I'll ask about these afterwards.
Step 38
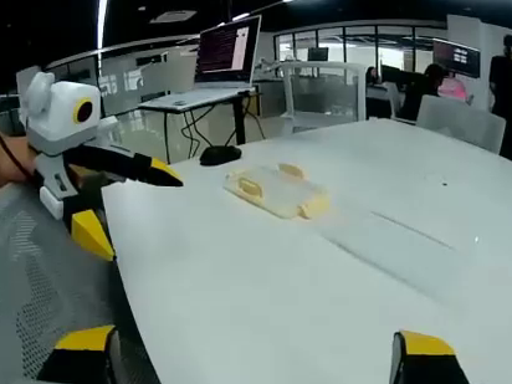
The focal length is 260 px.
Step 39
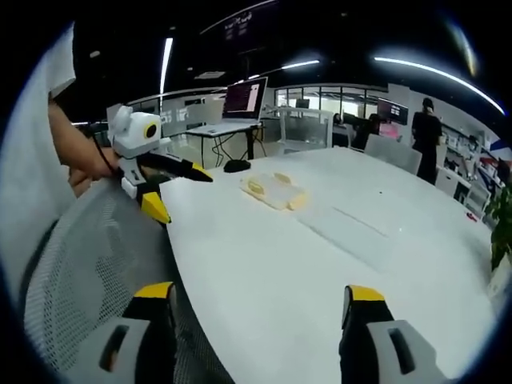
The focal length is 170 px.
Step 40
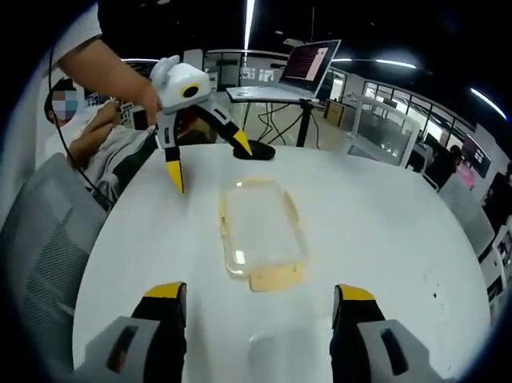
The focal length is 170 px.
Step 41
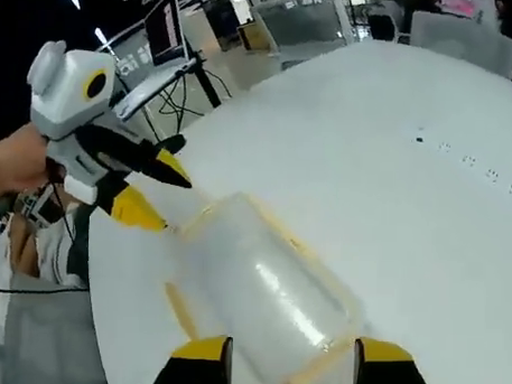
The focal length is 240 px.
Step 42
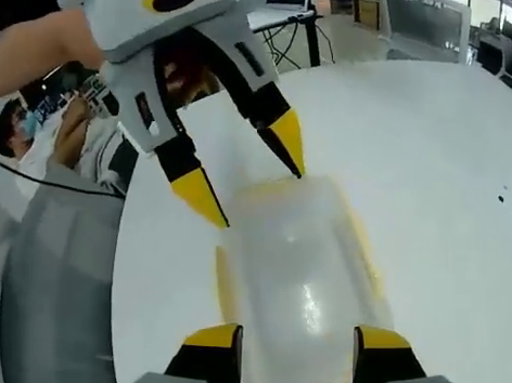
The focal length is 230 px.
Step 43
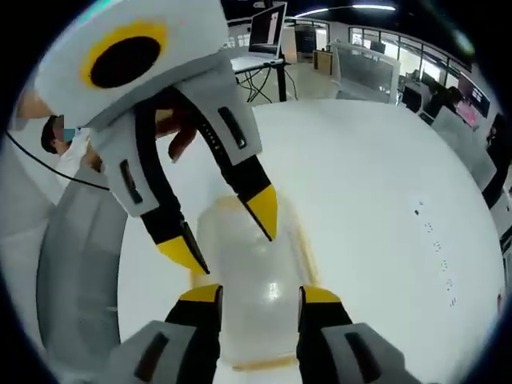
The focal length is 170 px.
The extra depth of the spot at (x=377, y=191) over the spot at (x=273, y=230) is 122mm.
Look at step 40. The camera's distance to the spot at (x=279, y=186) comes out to 320mm.
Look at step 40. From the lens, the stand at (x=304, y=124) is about 645mm away.
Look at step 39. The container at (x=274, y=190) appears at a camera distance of 445mm.
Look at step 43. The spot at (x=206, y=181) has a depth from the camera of 320mm.
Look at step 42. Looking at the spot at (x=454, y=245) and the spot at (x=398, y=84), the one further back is the spot at (x=398, y=84).
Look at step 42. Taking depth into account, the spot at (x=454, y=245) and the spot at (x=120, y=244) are 470mm apart.
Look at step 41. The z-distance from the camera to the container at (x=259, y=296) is 226mm.
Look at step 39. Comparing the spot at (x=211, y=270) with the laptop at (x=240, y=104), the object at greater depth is the laptop at (x=240, y=104).
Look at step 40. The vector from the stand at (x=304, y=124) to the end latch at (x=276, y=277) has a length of 659mm.
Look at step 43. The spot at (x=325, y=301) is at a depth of 85mm.
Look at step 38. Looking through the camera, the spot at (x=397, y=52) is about 3748mm away.
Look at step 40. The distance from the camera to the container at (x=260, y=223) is 248mm.
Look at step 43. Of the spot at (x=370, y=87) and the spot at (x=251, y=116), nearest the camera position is the spot at (x=251, y=116).
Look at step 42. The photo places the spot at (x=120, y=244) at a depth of 323mm.
